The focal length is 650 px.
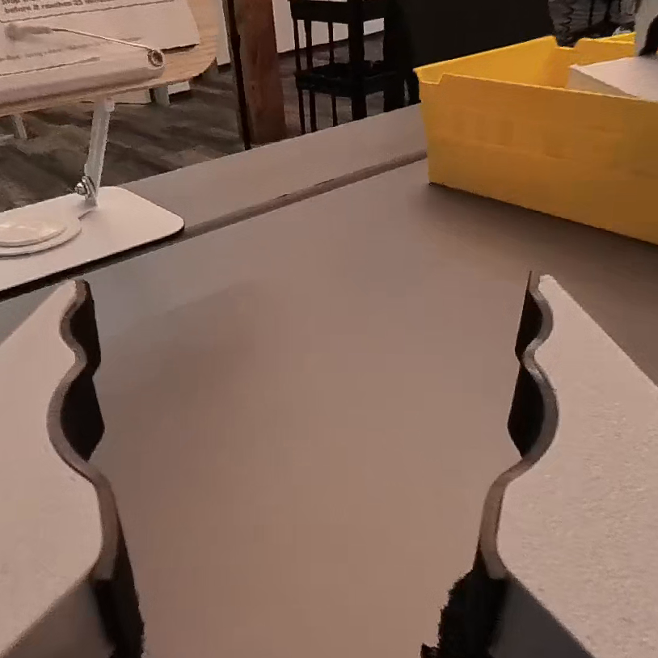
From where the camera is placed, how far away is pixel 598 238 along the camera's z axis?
19.65 inches

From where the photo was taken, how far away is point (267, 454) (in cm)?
30.8

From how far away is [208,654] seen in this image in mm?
223

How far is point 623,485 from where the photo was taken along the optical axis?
8.2cm

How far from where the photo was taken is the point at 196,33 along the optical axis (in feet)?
1.612

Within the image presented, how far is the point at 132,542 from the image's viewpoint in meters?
0.267
